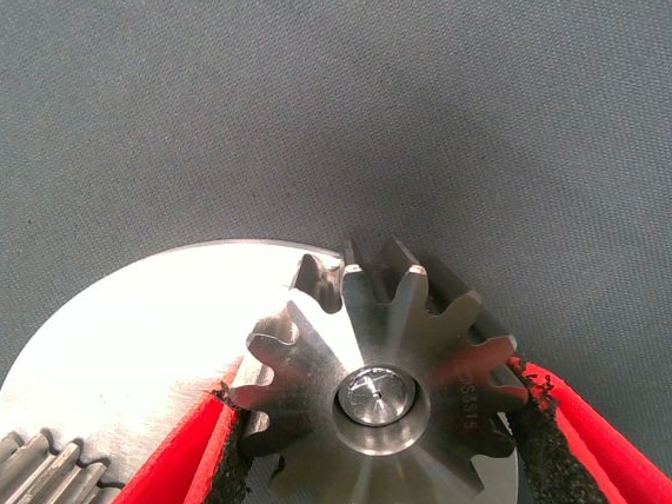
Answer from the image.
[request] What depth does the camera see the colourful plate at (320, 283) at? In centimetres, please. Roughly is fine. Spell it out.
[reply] No colourful plate in view
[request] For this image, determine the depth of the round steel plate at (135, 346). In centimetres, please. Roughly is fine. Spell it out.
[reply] Eleven centimetres
